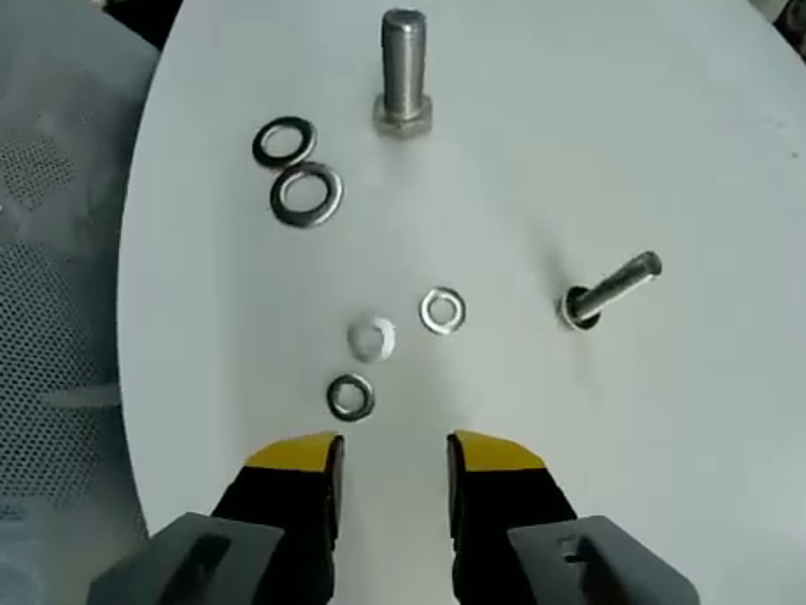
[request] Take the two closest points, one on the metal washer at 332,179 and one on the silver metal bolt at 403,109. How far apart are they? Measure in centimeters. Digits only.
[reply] 3.1
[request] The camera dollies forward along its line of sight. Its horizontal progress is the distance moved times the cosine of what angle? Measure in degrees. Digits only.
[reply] 75
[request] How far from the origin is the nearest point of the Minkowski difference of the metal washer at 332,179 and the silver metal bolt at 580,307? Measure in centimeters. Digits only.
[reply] 10.9
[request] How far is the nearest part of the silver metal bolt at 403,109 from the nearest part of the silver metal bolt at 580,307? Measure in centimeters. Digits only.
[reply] 10.2
